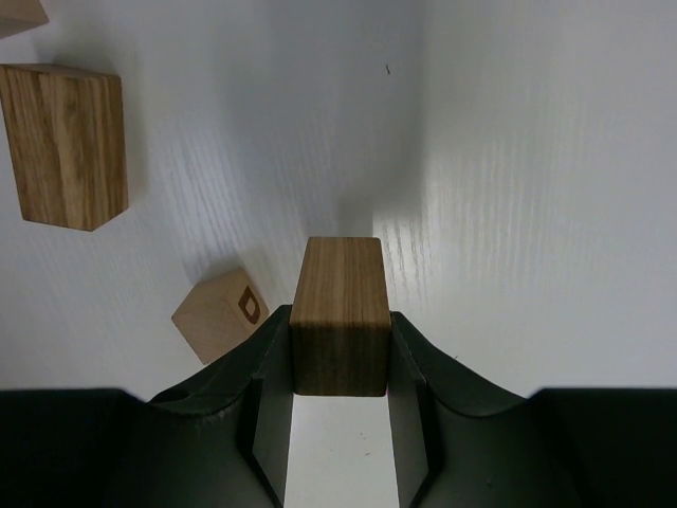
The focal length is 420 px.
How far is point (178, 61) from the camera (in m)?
0.166
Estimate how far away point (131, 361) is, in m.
0.235
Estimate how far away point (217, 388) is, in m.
0.077
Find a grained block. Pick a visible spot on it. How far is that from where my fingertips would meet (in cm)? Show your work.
Where the fingertips would meet: at (338, 319), depth ≈ 14.9 cm
Grained block: at (222, 311), depth ≈ 18.5 cm
Ahead = object depth - fingertip depth = 18.5 - 14.9 = 3.6 cm
Right of the fingertips ≈ -5.2 cm
Down from the fingertips ≈ 0.2 cm
Straight-line distance = √(ahead² + right² + down²) = √(3.6² + (-5.2)² + 0.2²) = 6.3 cm
